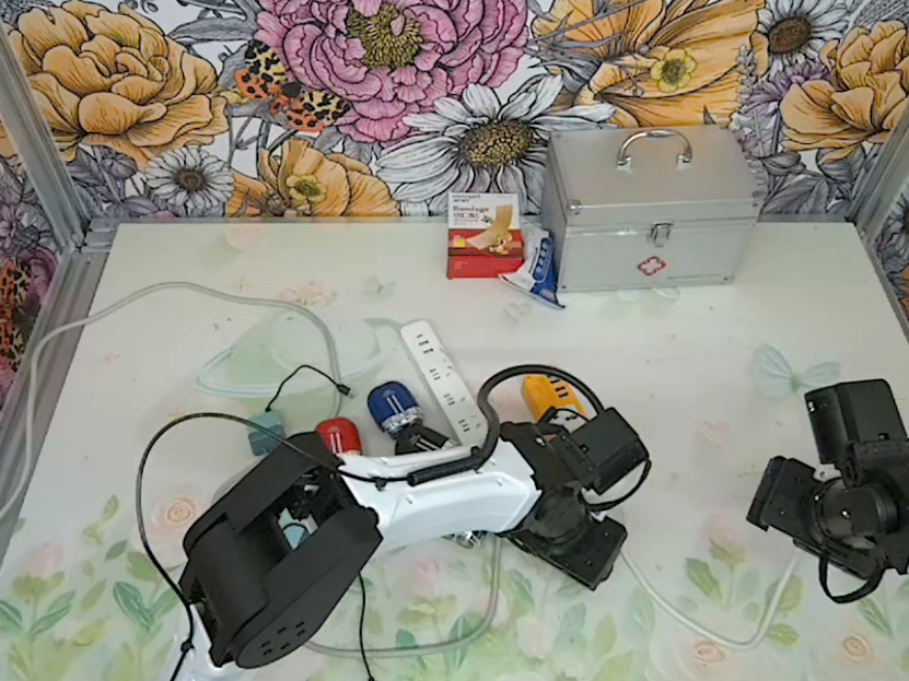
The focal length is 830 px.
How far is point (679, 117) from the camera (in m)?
1.13
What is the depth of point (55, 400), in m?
1.04
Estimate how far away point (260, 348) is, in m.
1.09
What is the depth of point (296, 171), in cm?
121.0
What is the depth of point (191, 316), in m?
1.14
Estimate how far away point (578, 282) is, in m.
1.16
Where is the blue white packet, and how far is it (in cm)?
(537, 273), 112.1 cm
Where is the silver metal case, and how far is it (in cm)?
(632, 207), 106.2 cm
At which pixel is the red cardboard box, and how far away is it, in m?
(486, 237), 1.171 m
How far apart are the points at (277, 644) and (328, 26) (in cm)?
74.9
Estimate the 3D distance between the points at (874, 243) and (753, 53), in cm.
40.6
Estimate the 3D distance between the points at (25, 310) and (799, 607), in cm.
103.7
